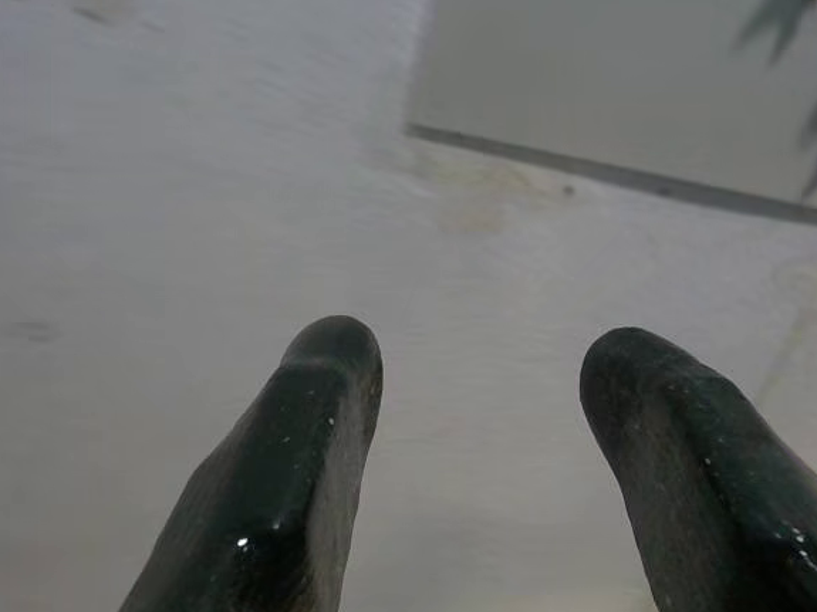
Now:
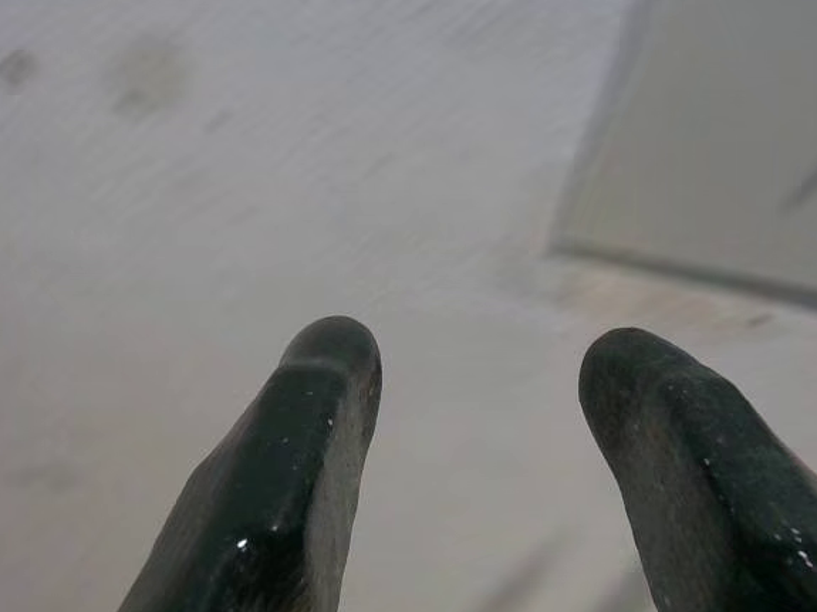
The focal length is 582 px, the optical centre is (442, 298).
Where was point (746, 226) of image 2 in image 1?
[543, 109]
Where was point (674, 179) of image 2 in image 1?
[482, 72]
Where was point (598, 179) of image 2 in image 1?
[427, 72]
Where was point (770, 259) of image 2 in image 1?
[567, 136]
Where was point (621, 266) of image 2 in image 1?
[455, 143]
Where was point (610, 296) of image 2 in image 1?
[450, 168]
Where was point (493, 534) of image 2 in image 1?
hidden
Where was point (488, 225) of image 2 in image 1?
[350, 110]
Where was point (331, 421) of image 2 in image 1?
on the gripper
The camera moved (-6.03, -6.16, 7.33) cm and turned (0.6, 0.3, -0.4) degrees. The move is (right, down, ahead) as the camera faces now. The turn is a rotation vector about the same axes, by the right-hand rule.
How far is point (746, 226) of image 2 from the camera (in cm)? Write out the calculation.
Same point in image 1: (543, 109)
Lens distortion: small
Without the rotation = (543, 109) rotated by (-0.6, -0.3, 0.4) degrees = (541, 117)
Shift in x = 541 − 746 = -205 px
Pixels from centre = 541 − 442 = 99 px
Depth = (focal length × move right − pixels from centre × move ahead) / shift = (582 × (-6.03) − 99 × 7.33) / (-205) = (-3509.46 − 725.67) / (-205) = -4235.13 / (-205) = 20.7 cm
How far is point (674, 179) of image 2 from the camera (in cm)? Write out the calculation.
Same point in image 1: (482, 72)
Lens distortion: small
Without the rotation = (482, 72) rotated by (-0.6, -0.3, 0.4) degrees = (480, 79)
Shift in x = 480 − 674 = -194 px
Pixels from centre = 480 − 442 = 38 px
Depth = (focal length × move right − pixels from centre × move ahead) / shift = (582 × (-6.03) − 38 × 7.33) / (-194) = (-3509.46 − 278.54) / (-194) = -3788 / (-194) = 19.5 cm
